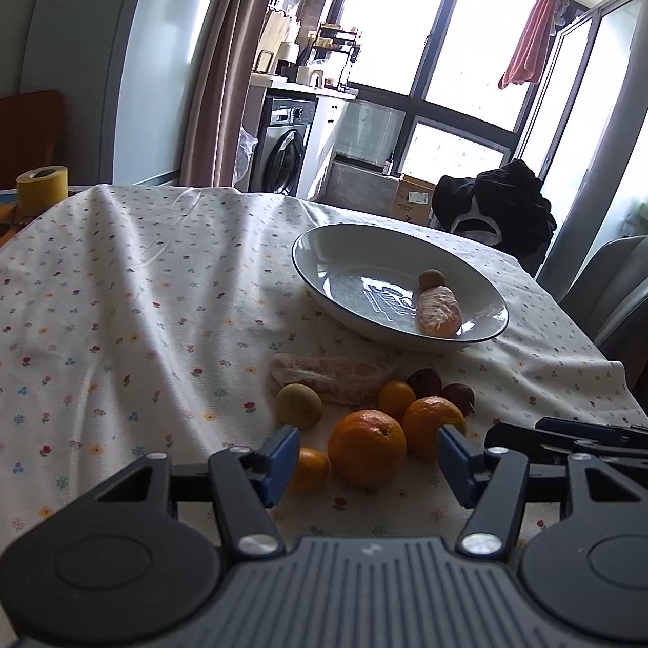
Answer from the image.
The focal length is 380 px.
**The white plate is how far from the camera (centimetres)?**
38.4

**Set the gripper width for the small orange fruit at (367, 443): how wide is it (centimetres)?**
4.0

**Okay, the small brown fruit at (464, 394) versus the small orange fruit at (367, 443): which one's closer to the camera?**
small orange fruit

